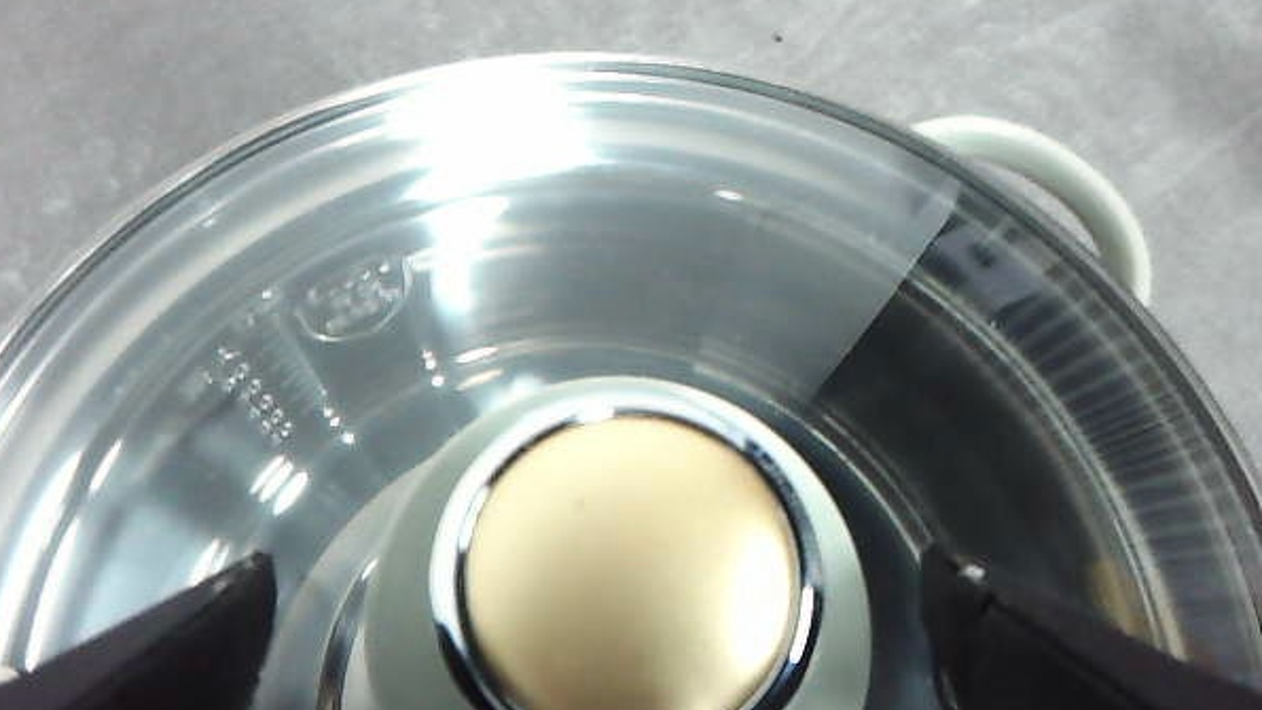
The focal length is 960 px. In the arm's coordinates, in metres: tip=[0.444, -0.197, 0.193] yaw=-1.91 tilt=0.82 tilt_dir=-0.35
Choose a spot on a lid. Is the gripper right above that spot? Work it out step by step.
Lid: pixel (337, 318)
Spot straight below the gripper: (599, 579)
Error right in the picture ≈ -0.057 m
Error up in the picture ≈ 0.071 m
Picture right, in the arm's axes = (cos(yaw), sin(yaw)) = (cos(-1.91), sin(-1.91)) = (-0.333, -0.943)
Picture up, in the arm's axes = (-sin(yaw), cos(yaw)) = (0.943, -0.333)
Move = error right × picture right + error up × picture up = -0.057 × (-0.333, -0.943) + 0.071 × (0.943, -0.333) = (0.086, 0.030) m
Target = tip + move = (0.444, -0.197) + (0.086, 0.030) = (0.530, -0.167) m
Distance to move = √(0.086² + 0.030²) = 0.091 m
Lined up (within 0.02 m)? 0.091 ≥ 0.02, so no
